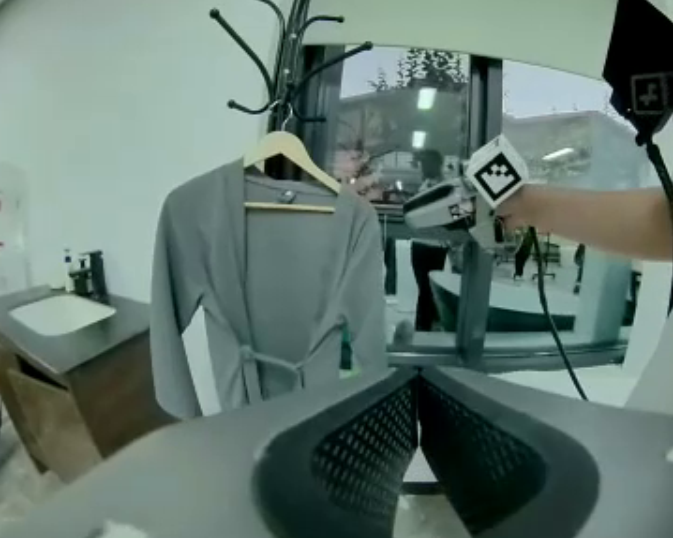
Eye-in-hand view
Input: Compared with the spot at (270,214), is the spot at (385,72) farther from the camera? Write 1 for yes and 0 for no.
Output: 1
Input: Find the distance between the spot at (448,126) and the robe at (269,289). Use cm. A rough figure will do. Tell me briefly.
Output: approx 88 centimeters
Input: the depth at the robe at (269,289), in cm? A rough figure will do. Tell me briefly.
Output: Roughly 63 centimeters from the viewpoint.
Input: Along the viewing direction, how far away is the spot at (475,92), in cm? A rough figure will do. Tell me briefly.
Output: Around 85 centimeters.
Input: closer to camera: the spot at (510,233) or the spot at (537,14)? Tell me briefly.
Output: Going with the spot at (510,233).
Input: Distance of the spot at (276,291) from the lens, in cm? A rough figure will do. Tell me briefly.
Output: Around 63 centimeters.
